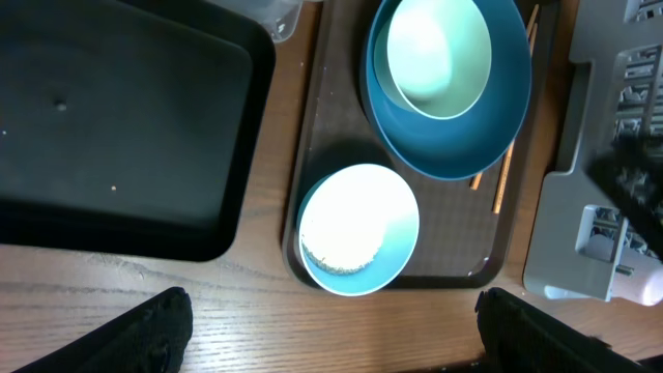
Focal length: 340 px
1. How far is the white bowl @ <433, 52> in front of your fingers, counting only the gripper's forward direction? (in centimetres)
30.1 cm
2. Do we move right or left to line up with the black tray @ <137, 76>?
Left
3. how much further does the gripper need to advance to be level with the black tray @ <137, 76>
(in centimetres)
19.3 cm
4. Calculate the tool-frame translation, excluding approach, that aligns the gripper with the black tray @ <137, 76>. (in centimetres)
Left 14.9 cm, up 3.6 cm
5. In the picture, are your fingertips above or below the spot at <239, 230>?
Below
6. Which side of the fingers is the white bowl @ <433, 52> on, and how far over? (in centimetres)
Right 10.3 cm
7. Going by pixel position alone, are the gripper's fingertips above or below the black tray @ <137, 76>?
Below
